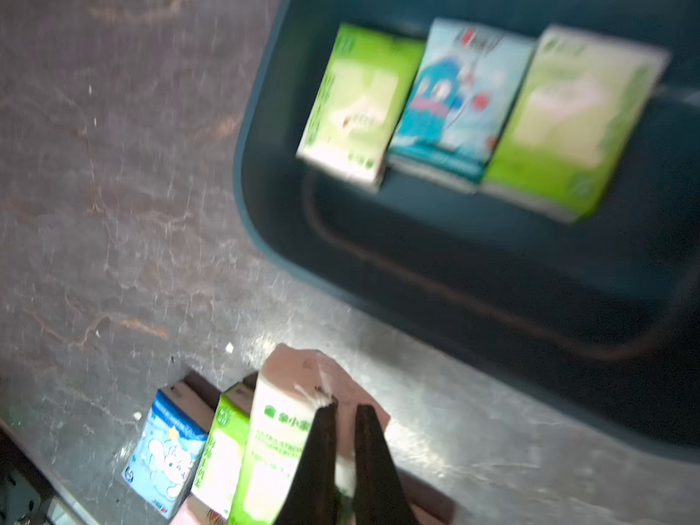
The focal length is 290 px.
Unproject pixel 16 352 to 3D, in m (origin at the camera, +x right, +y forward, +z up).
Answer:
(-0.349, 0.300, -0.088)

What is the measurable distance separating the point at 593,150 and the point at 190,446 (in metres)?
0.293

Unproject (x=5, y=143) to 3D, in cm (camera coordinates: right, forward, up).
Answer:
(-36.2, 29.8, 11.7)

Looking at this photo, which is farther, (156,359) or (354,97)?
(156,359)

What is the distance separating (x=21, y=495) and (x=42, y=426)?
0.199ft

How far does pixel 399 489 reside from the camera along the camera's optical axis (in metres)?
0.064

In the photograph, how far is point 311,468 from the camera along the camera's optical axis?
0.069 m

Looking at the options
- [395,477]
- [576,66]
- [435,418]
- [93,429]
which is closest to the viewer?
[395,477]

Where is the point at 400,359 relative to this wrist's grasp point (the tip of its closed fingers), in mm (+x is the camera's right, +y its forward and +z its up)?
(35, 100, -10)

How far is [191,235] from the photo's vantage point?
238mm

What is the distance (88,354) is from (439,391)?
31.5 cm

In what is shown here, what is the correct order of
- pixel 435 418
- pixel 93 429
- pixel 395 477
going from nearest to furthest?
1. pixel 395 477
2. pixel 435 418
3. pixel 93 429

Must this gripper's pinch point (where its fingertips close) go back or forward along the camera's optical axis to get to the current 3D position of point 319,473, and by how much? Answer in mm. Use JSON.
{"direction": "back", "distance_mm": 29}

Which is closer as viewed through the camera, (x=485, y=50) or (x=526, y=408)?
(x=485, y=50)

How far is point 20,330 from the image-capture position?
0.298 m

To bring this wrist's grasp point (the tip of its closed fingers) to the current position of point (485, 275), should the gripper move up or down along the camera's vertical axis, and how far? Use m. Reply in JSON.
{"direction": "up", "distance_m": 0.042}

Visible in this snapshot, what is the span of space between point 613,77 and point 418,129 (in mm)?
87

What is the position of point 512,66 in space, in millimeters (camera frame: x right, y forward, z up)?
(80, 146, 91)

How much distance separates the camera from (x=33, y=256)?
0.290 metres

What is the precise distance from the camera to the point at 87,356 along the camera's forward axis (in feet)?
0.897

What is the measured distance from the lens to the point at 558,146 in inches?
5.52

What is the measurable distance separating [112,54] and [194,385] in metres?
0.282

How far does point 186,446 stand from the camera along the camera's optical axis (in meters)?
0.211

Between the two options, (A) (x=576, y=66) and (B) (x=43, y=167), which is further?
(B) (x=43, y=167)

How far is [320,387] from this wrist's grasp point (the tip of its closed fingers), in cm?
1.4

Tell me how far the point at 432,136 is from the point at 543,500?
0.673 feet

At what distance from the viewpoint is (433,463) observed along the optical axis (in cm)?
19.3
